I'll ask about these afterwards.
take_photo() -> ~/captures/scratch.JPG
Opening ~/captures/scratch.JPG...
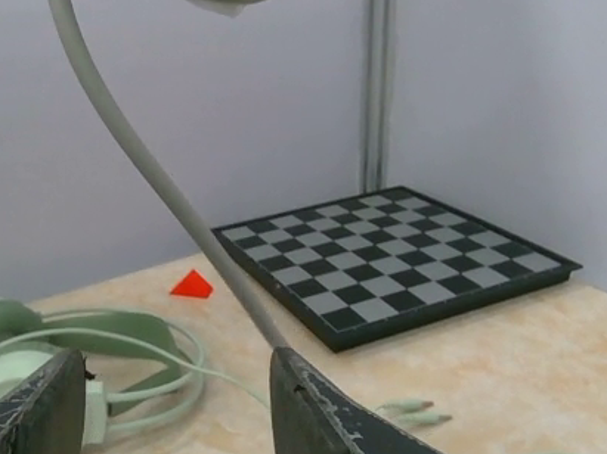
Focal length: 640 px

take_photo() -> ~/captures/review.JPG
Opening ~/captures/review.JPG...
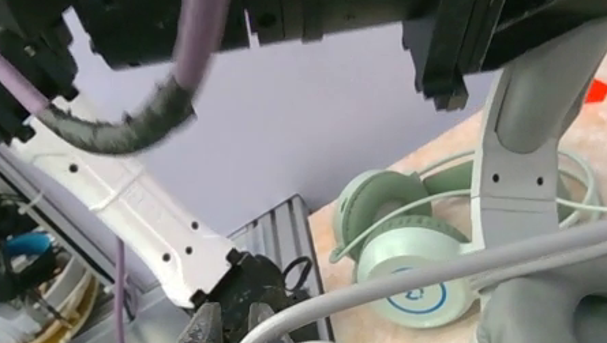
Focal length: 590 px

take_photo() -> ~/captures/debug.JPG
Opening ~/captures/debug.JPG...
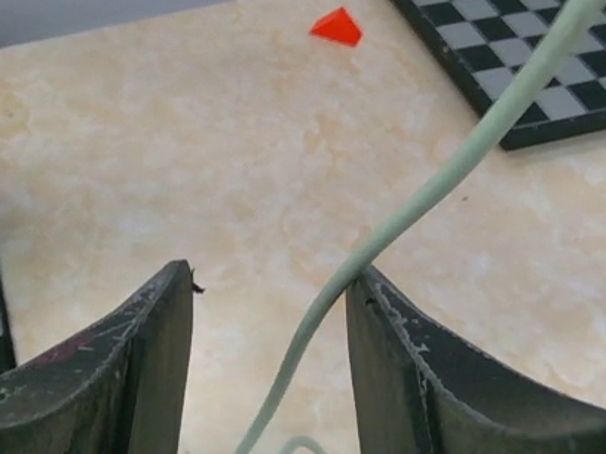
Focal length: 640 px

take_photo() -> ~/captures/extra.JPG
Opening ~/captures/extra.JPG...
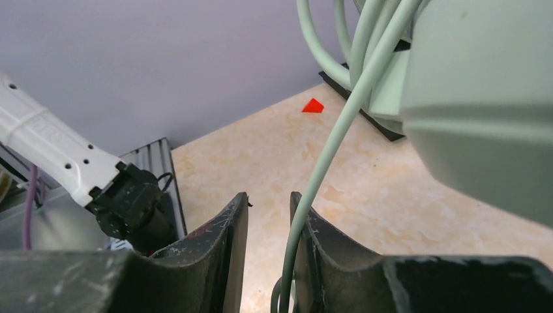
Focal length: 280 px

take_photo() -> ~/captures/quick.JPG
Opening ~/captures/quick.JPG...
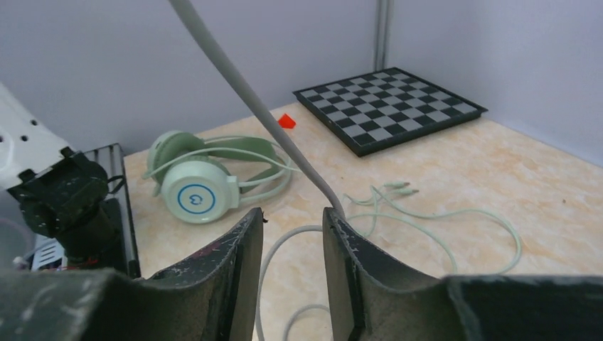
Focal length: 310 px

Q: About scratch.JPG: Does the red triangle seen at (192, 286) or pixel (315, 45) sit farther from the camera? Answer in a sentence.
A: Pixel (315, 45) is deeper.
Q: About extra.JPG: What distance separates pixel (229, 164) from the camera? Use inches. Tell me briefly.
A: Roughly 22.7 inches.
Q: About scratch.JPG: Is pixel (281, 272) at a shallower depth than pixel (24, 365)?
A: nope
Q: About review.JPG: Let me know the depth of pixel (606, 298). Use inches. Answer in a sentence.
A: It's roughly 8.4 inches from the lens.
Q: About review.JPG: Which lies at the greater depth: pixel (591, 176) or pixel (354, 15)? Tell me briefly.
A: Looks like pixel (591, 176).
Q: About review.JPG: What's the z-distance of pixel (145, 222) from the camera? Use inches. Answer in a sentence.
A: Its depth is about 18.4 inches.
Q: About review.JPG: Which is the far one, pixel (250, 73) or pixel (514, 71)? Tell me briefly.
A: Probably pixel (250, 73).
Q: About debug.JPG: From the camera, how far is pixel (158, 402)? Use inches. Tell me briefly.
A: About 4.1 inches.
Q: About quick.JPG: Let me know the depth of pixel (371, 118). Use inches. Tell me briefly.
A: Somewhere near 25.4 inches.
